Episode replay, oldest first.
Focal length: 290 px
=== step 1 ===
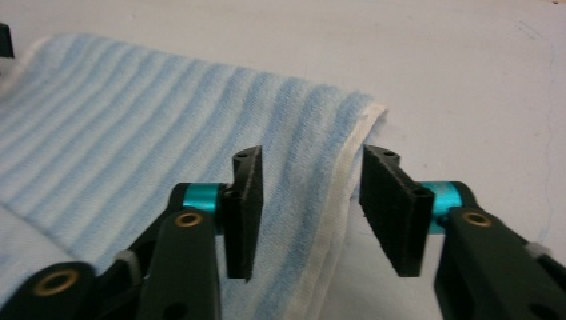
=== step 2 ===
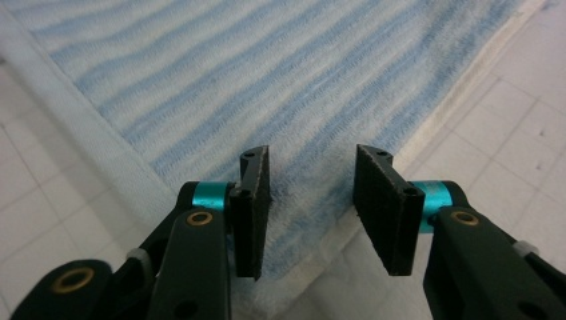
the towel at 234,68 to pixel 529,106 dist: 14.3 cm.
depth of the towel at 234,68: 14.3 cm.
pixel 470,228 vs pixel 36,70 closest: Pixel 470,228.
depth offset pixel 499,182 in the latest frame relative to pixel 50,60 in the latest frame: -2.6 cm.
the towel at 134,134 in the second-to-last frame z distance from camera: 17.8 cm.
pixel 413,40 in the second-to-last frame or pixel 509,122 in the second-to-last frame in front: Pixel 509,122 in the second-to-last frame.
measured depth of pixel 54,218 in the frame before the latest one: 15.0 cm.
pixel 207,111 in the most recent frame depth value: 13.0 cm.
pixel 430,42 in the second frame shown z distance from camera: 15.7 cm.
